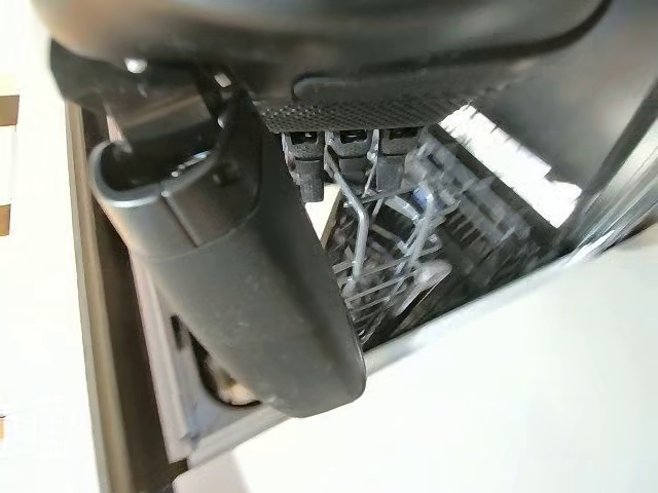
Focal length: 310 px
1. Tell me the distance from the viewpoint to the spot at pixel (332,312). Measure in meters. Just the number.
0.092
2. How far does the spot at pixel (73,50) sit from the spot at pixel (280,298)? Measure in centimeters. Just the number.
5.8
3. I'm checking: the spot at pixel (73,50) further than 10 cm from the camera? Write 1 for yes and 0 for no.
0
